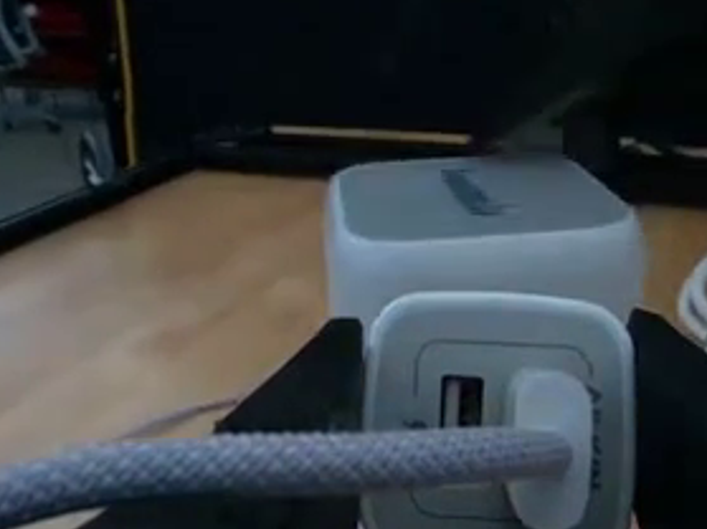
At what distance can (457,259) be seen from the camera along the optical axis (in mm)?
122

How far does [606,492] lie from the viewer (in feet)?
0.286

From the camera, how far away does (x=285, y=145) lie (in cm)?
77.3

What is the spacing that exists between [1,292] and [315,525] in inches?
19.83

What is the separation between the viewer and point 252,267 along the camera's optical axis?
0.536 m

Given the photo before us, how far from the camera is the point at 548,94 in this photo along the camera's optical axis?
18.7 centimetres

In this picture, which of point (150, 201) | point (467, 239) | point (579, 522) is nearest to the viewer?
point (579, 522)

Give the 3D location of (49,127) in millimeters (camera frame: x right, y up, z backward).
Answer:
(-1565, 713, -4304)

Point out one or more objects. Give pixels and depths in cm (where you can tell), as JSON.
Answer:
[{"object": "USB", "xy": [173, 487], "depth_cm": 6.5}, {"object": "white charger block", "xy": [495, 421]}]

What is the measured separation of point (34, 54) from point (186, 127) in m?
3.047

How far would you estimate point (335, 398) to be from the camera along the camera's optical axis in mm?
82

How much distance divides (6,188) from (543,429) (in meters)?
3.698

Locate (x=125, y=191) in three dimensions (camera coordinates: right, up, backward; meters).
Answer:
(-0.188, 0.062, -0.692)

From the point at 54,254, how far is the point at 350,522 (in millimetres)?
541

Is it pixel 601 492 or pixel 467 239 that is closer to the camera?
pixel 601 492

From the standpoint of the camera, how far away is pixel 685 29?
186 millimetres

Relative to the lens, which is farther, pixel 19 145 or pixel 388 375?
pixel 19 145

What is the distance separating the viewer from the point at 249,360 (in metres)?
0.422
